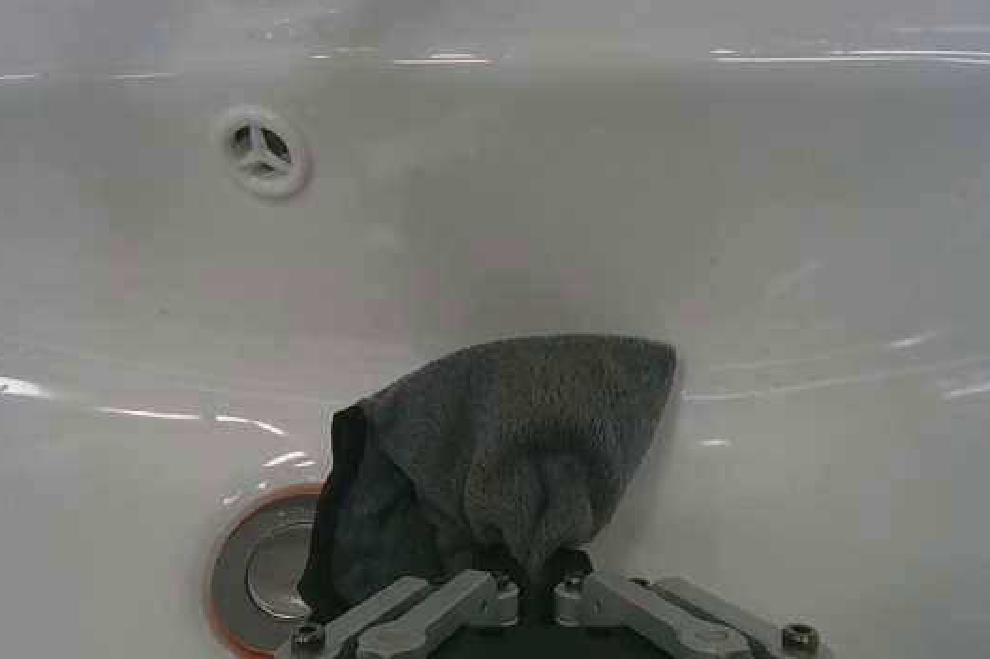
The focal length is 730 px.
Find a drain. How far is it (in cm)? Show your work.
Location: (263, 149)
Edges: (242, 107), (286, 196)
Size in the image = sqrt((286 - 242)^2 + (196 - 107)^2) = 99 px
Actual size ≈ 2.6 cm
Depth = focal length * actual size / size in the image = 730 * 2.6 / 99 = 19.2 cm
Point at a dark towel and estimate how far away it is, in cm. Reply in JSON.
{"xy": [510, 464], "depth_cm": 17.7}
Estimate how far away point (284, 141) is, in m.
0.20
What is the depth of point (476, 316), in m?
0.23
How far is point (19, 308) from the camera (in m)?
0.26
